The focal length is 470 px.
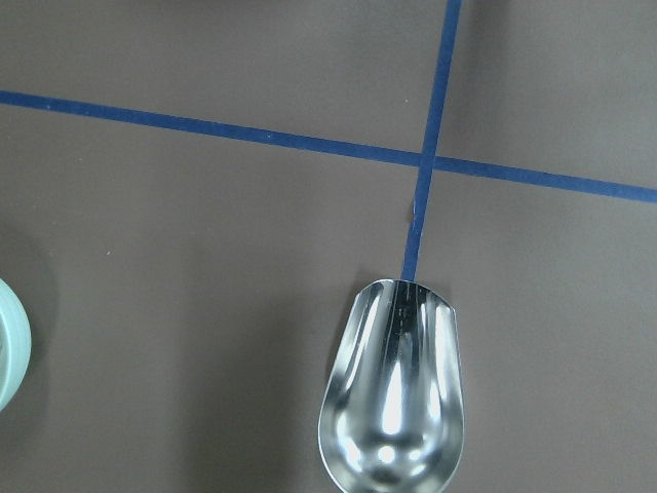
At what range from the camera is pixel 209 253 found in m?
0.355

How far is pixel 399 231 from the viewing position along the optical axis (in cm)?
34.9

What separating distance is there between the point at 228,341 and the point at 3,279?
0.588 feet

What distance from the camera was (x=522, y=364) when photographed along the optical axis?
0.348 metres

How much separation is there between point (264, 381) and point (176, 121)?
20.5cm

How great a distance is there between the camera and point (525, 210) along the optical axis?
0.346 metres

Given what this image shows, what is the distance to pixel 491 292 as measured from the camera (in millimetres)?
348

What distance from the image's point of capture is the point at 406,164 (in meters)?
0.348

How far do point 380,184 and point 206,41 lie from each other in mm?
167

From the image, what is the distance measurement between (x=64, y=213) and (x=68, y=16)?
14.8cm

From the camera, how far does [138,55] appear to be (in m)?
0.354

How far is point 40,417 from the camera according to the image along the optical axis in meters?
0.362

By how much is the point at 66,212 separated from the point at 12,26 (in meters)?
0.147

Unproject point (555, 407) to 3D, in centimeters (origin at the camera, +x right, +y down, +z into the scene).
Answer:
(16.6, 11.9, 34.7)

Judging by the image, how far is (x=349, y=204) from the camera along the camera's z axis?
1.150 ft

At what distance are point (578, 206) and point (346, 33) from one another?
8.31 inches

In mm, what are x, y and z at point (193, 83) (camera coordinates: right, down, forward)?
(-101, -120, 353)

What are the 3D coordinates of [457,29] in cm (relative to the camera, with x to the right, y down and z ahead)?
(9.3, -15.7, 34.5)
